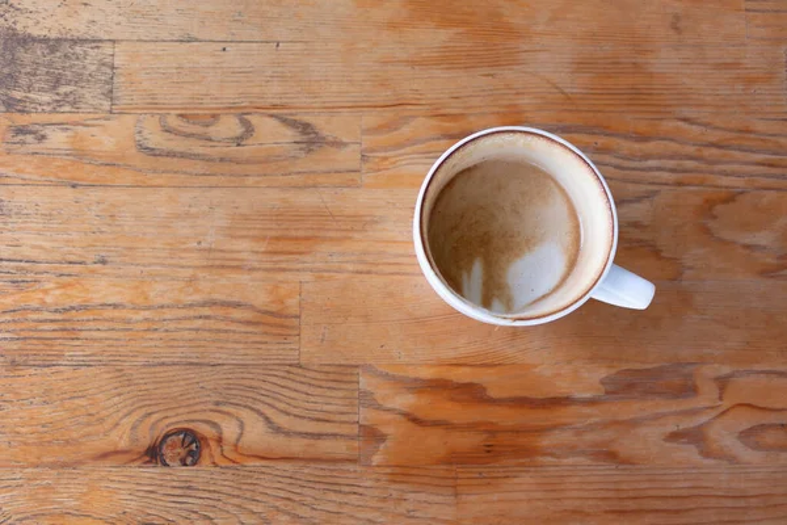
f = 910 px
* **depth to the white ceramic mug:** 41.0 centimetres
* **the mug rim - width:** 8.7 centimetres
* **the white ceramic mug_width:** 8.6 centimetres
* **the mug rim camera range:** 38.8 centimetres
